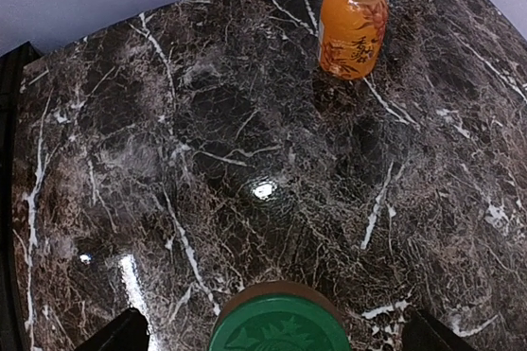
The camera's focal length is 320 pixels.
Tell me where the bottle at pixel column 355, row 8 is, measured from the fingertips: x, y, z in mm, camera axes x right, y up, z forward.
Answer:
(65, 183, 146)
